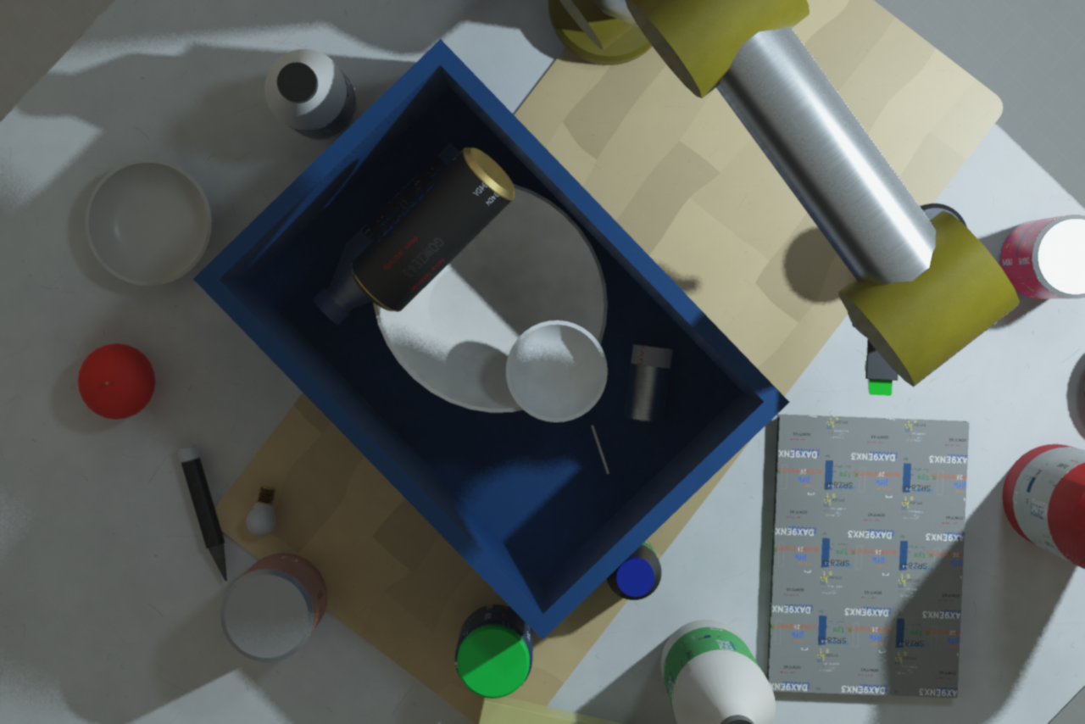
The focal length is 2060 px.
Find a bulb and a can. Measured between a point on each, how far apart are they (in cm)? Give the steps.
Bulb: pixel (263, 513), depth ≈ 170.8 cm
Can: pixel (432, 230), depth ≈ 153.6 cm
Offset in the image plane ≈ 26.9 cm
Depth offset = 170.8 − 153.6 = 17.2 cm
Distance = √(offset in the image plane² + depth offset²) = √(26.9² + 17.2²) = 31.9 cm
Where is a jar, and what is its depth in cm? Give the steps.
Location: (494, 651)
Edges: (455, 651), (532, 651)
Size in pixels = 532 − 455 = 77 px
True size ≈ 6.1 cm
Distance = focal length × true size ÷ size in pixels = 2060 × 6.1 ÷ 77 = 163.2 cm
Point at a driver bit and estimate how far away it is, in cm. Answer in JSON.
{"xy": [600, 449], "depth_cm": 172.2}
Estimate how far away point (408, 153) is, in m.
1.717
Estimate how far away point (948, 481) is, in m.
1.715
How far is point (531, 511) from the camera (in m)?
1.727
